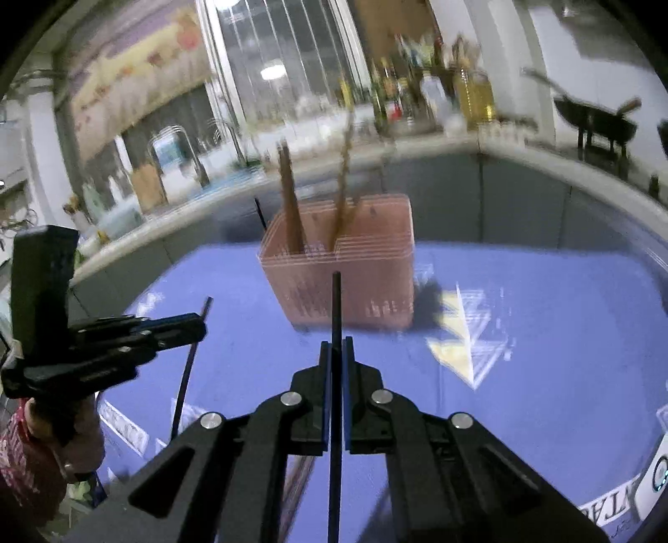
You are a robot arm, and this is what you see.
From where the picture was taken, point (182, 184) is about 43.1 inches away.
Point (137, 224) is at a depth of 41.8 inches.
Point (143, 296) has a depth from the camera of 20.3 inches.
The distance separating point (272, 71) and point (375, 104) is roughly 24.5 inches.
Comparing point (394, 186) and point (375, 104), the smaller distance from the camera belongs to point (394, 186).
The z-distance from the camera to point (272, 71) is 39.9 inches.
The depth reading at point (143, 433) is 8.9 inches.
